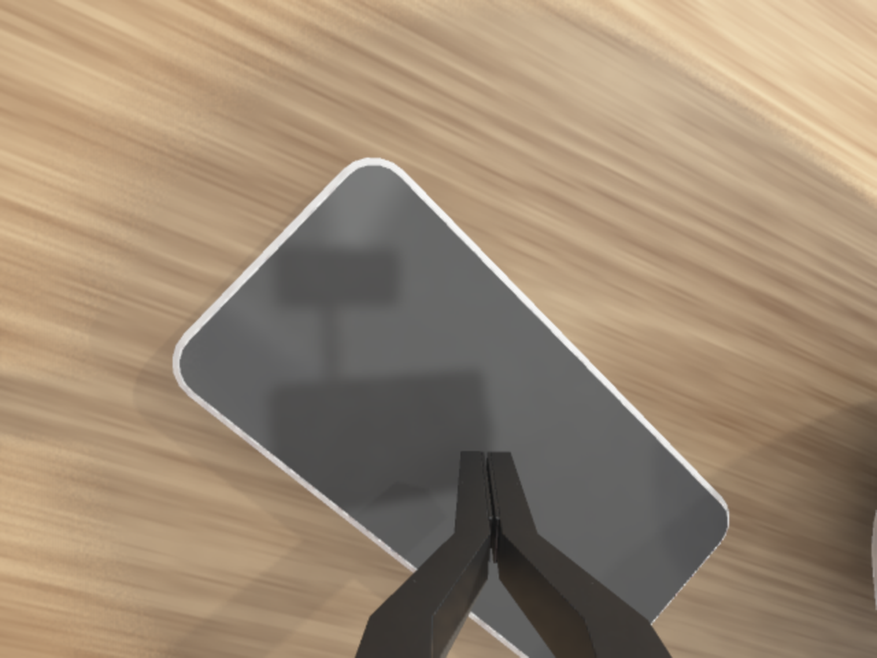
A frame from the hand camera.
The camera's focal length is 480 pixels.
<question>Are the gripper fingertips closer than 0.04 m to the phone?</question>
<answer>Yes</answer>
<question>Lateral shift needed to align the end effector with the surface at (872, 258)? Answer in metres. Just the number. Use signs: + is right.</question>
<answer>0.127</answer>
<question>Please find the distance between the surface at (555, 115) and the gripper's fingertips. Answer in metres. Just the number.</question>
<answer>0.095</answer>
<question>gripper has to go left to reach the surface at (143, 252)?</question>
<answer>Yes</answer>
<question>To point directly at the surface at (143, 252), which way does the arm need to shift in the wrist camera view, upward or downward?</question>
<answer>up</answer>
<question>Depth reading at the surface at (872, 258)? Answer in metres. Just the number.</question>
<answer>0.155</answer>
<question>Along the tool's up/down axis, how far is the surface at (872, 258) from the gripper's pointing line? Answer in metres. Just the number. Positive means down.</question>
<answer>-0.040</answer>
